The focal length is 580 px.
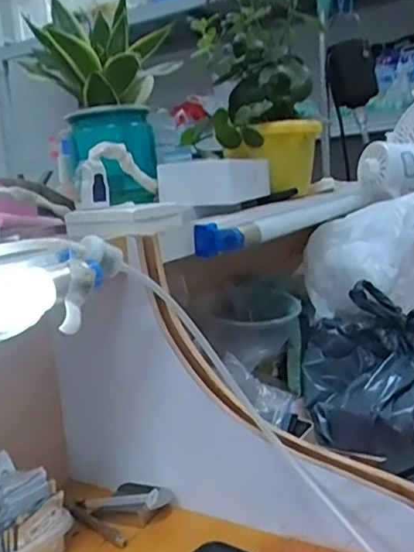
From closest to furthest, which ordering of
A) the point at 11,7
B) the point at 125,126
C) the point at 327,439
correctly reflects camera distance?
the point at 327,439 → the point at 125,126 → the point at 11,7

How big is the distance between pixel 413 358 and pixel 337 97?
24.44 inches

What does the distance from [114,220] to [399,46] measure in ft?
5.847

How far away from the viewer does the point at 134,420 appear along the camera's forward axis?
0.561m

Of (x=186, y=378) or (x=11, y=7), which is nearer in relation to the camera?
(x=186, y=378)

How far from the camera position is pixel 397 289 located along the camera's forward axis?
2.891ft

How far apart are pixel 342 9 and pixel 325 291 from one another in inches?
22.85

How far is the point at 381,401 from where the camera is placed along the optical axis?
1.969 ft

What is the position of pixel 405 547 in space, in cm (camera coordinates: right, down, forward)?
(14.5, 19.8, 43.2)

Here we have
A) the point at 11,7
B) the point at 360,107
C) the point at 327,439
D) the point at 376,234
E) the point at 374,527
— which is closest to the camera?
the point at 374,527

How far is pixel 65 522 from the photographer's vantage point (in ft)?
1.576

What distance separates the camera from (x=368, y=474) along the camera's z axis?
0.452 m

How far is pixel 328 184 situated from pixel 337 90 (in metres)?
0.238

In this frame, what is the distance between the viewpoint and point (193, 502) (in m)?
0.543

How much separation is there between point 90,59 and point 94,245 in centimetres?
28.7

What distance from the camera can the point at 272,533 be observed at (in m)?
0.500

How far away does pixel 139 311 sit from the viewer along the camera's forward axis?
20.39 inches

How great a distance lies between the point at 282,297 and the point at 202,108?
5.384ft

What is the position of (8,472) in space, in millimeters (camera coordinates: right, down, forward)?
(-163, 161, 471)

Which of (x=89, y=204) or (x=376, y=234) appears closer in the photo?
(x=89, y=204)

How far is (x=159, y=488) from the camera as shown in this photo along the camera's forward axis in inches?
21.24

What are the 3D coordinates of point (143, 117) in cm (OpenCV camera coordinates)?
(-7.8, -19.5, 70.5)

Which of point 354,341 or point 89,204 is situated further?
point 354,341
